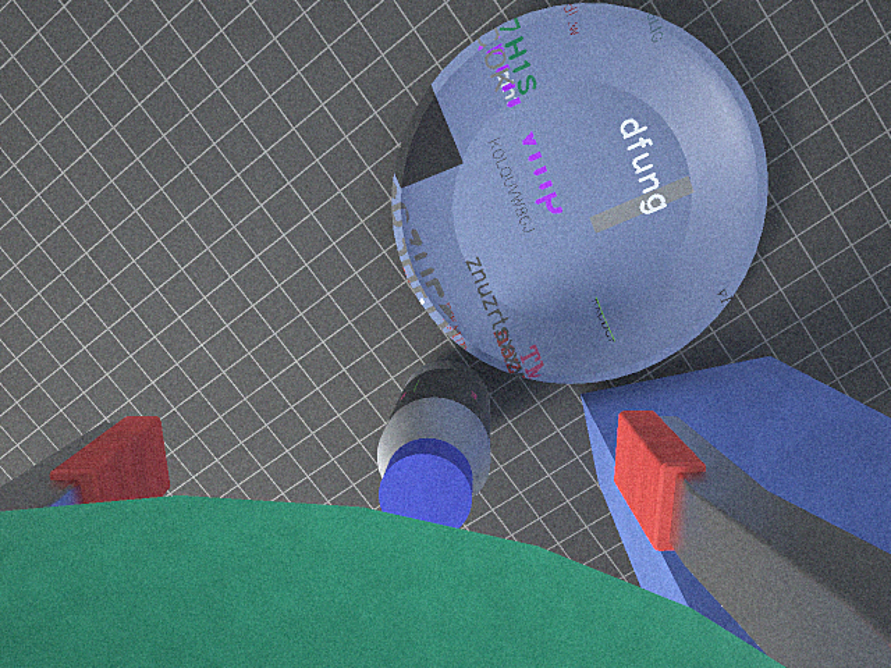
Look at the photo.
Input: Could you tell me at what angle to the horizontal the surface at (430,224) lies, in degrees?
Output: 30 deg
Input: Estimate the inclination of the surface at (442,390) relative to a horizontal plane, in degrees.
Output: 90 deg
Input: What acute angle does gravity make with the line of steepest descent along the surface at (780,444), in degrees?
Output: 0 deg
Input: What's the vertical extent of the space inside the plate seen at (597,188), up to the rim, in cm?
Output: 1.3 centimetres
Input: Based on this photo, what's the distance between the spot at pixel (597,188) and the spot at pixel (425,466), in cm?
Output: 14.1 centimetres
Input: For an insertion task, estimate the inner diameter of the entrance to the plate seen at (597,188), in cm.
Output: 14.3 centimetres
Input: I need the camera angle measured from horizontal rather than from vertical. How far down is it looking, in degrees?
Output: 77 deg
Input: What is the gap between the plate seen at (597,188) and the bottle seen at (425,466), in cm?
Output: 1.0 centimetres
